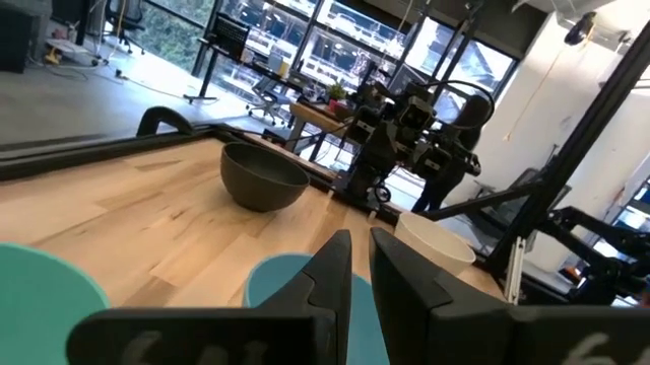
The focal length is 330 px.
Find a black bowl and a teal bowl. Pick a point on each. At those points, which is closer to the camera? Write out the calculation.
Black bowl: at (265, 180), depth ≈ 47.7 cm
Teal bowl: at (274, 272), depth ≈ 29.1 cm
Compare the depths: 29.1 < 47.7
Answer: teal bowl
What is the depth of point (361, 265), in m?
0.527
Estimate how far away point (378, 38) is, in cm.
427.5
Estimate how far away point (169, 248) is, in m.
0.364
